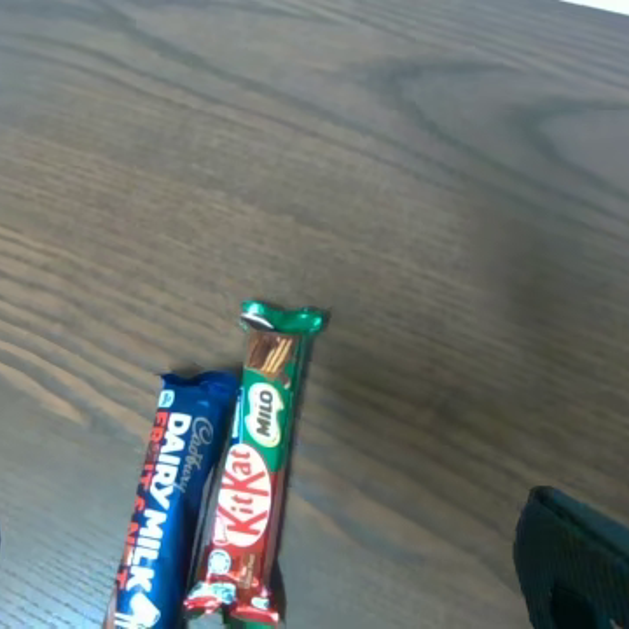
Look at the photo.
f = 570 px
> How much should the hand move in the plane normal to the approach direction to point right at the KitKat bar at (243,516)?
2 millimeters to the left / 107 millimeters down
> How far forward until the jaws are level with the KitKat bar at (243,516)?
104 millimeters
